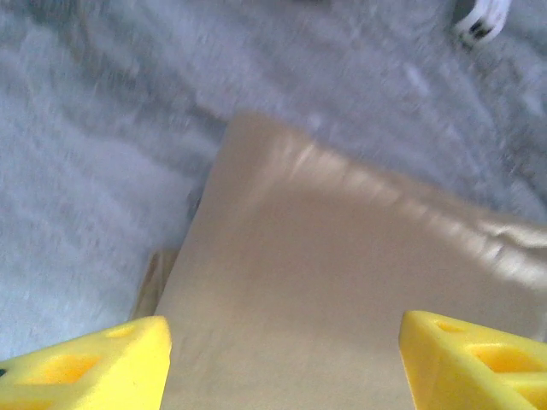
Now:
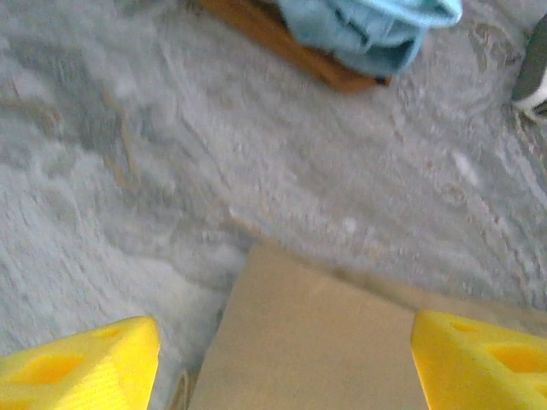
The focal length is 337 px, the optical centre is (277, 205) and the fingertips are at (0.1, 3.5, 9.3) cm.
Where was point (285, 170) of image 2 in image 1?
[250, 64]
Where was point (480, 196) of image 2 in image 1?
[430, 106]
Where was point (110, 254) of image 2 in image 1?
[69, 132]
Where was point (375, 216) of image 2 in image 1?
[338, 115]
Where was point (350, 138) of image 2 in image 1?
[311, 42]
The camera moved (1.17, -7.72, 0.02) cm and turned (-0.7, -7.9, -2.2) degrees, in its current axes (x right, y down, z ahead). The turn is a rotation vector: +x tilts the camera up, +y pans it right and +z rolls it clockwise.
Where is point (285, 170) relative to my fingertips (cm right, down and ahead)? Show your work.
Same point in image 1: (250, 64)
Lens distortion: small
Without the rotation = (250, 64) rotated by (0.7, 7.9, 2.2) degrees = (302, 59)
Disparity in y = 59 - 170 = -111 px
Pixels from centre = 59 - 205 = -146 px
Depth = (focal length * move down - pixels from centre * move ahead) / disparity = (337 * (-7.72) - (-146) * 0.02) / (-111) = (-2601.64 - (-2.92)) / (-111) = -2598.72 / (-111) = 23.4 cm
Right of the camera = (x - centre x) * depth / focal length = (285 - 277) * 23.4 / 337 = 0.6 cm
Down from the camera = (y - centre y) * depth / focal length = (170 - 205) * 23.4 / 337 = -2.4 cm
Offset = (right, down, depth) - fingertips = (0.6, -2.4, 23.4) - (0.1, 3.5, 9.3) = (0.5, -5.9, 14.1) cm
Between the fingers? no
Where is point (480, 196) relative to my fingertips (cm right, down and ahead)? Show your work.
Same point in image 1: (430, 106)
Lens distortion: small
Without the rotation = (430, 106) rotated by (0.7, 7.9, 2.2) degrees = (495, 101)
Disparity in y = 101 - 196 = -95 px
Pixels from centre = 101 - 205 = -104 px
Depth = (focal length * move down - pixels from centre * move ahead) / disparity = (337 * (-7.72) - (-104) * 0.02) / (-95) = (-2601.64 - (-2.08)) / (-95) = -2599.56 / (-95) = 27.4 cm
Right of the camera: about 16.7 cm
Down from the camera: about -0.8 cm
Offset = (right, down, depth) - fingertips = (16.7, -0.8, 27.4) - (0.1, 3.5, 9.3) = (16.6, -4.3, 18.1) cm
Between the fingers? no
